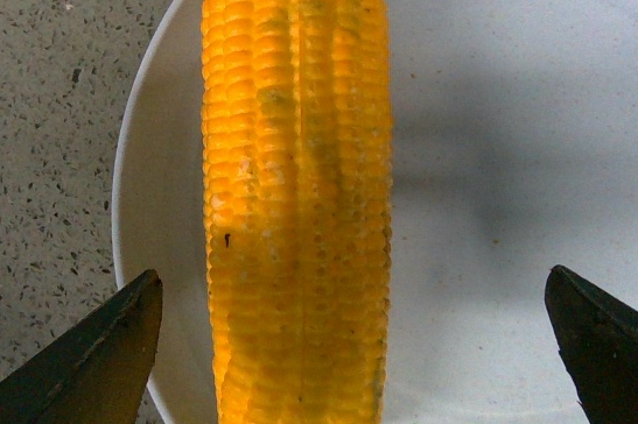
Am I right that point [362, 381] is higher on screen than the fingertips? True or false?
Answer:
false
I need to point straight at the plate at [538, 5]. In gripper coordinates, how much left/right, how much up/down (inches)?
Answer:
right: 2.5; up: 1.7
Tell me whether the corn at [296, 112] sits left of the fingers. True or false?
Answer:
true
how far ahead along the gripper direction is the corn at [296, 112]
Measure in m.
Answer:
0.023
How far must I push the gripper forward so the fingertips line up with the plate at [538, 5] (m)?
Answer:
0.077
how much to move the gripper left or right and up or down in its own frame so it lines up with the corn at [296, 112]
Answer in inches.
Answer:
left: 0.5; up: 1.2
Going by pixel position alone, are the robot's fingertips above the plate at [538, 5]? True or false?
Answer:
false
